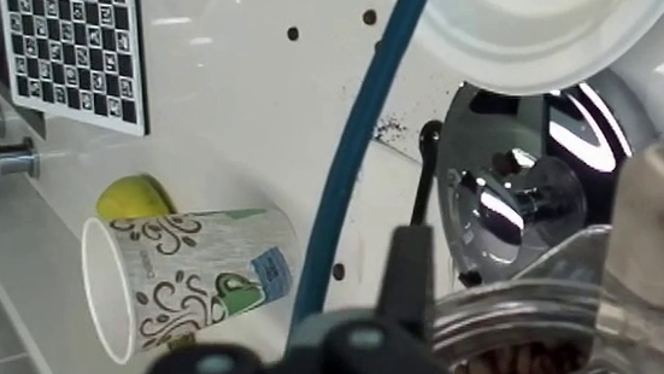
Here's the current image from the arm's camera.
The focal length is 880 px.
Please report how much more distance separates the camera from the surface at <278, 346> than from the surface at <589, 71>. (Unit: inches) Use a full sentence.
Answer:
Compared with the surface at <589, 71>, the surface at <278, 346> is farther from the lens by 12 inches.
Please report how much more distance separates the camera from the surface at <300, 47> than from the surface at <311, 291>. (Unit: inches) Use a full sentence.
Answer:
Compared with the surface at <311, 291>, the surface at <300, 47> is farther from the lens by 11 inches.
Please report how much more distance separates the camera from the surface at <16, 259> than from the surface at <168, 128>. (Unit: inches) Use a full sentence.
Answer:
Compared with the surface at <168, 128>, the surface at <16, 259> is farther from the lens by 11 inches.
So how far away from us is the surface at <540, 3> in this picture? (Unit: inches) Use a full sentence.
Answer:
The surface at <540, 3> lies at roughly 14 inches from the camera.
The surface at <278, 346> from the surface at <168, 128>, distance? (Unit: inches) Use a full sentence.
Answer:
The segment joining the surface at <278, 346> and the surface at <168, 128> has a length of 9 inches.
